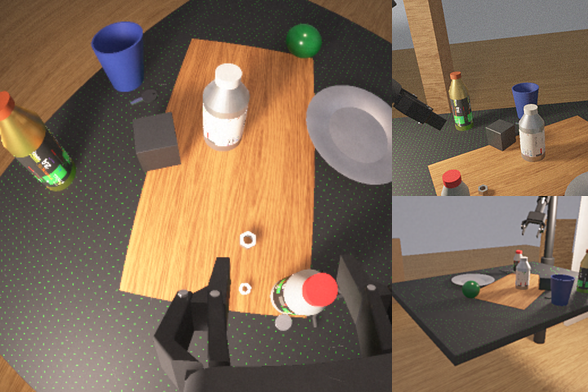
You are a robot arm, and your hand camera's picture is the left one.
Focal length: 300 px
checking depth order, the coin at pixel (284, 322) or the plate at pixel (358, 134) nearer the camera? the coin
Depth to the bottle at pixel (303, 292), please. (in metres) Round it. approx. 0.24 m
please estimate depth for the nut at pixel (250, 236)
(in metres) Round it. approx. 0.37 m
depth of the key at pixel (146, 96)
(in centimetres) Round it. approx. 46 cm
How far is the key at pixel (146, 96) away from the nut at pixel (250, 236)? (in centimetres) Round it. approx. 27 cm
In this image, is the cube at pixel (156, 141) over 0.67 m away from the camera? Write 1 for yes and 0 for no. 0
